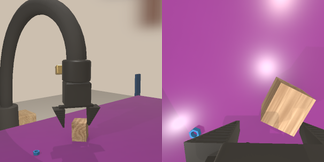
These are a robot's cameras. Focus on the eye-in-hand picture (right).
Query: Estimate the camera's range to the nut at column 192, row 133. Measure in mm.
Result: 188 mm
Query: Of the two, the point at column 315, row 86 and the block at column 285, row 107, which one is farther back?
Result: the point at column 315, row 86
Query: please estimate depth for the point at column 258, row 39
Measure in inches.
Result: 6.2 in
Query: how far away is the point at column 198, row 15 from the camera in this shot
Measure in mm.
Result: 165 mm
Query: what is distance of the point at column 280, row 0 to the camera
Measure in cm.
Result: 14.7 cm
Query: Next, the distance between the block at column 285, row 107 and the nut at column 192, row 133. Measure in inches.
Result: 5.5 in
